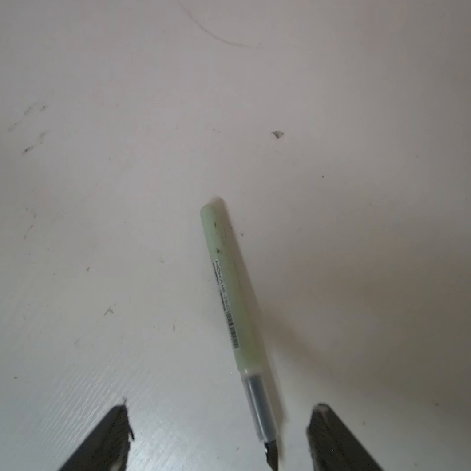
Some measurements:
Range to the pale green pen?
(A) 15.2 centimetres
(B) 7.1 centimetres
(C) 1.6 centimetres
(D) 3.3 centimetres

A

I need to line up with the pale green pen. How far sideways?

Right: 1.6 centimetres.

